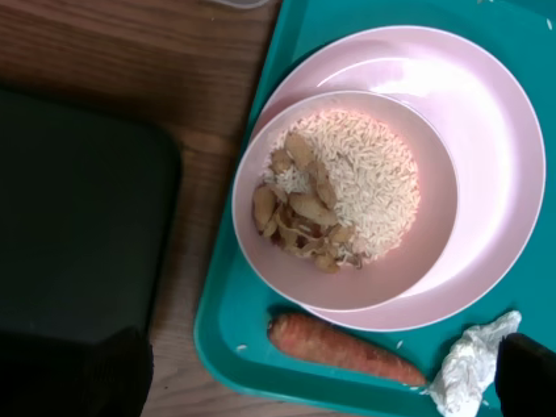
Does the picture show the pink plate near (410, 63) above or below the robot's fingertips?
Above.
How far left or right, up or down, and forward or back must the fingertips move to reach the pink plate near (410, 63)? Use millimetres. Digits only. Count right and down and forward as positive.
[51, -33, 192]
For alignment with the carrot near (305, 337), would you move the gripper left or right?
left
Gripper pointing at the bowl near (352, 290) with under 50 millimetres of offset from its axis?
No.
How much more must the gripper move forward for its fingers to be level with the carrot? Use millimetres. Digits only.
130
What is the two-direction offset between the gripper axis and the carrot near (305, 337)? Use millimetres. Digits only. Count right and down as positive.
[-12, 122]
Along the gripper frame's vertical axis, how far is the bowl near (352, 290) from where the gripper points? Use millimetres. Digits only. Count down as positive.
86
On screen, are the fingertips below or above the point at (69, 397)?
Above.
